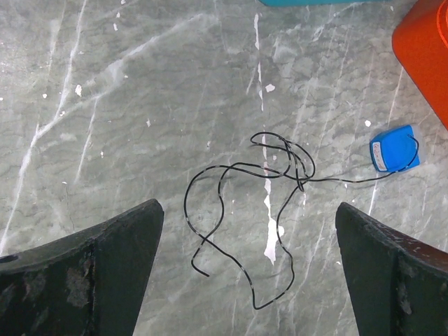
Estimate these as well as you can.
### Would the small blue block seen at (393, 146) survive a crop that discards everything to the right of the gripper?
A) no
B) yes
A) no

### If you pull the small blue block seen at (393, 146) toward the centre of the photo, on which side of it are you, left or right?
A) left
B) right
A) left

